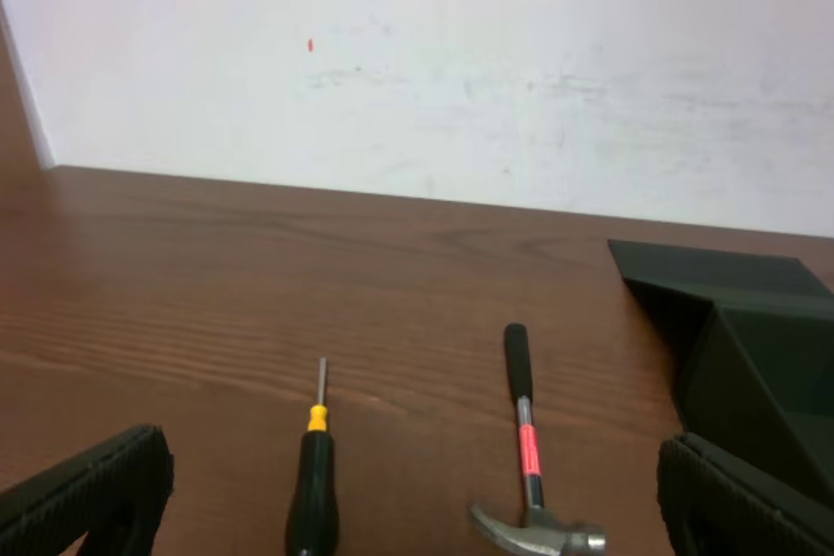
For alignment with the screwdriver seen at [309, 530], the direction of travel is left.
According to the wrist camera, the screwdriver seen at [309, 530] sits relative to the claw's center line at 0.14 m down.
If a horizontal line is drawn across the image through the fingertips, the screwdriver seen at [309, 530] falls below it.
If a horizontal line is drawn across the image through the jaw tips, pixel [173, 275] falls above it.
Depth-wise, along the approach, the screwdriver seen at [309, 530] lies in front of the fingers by 0.09 m.
